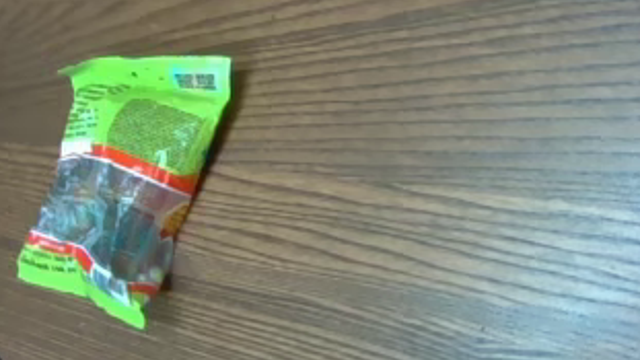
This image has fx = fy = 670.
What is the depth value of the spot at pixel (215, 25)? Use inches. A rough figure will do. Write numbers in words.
Eighteen inches
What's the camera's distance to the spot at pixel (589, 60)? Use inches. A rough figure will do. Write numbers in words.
Thirteen inches
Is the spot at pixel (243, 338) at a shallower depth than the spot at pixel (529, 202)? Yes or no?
No
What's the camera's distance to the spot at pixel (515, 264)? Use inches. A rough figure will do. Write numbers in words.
Thirteen inches
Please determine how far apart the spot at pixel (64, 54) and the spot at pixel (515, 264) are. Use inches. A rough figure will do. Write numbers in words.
Fifteen inches
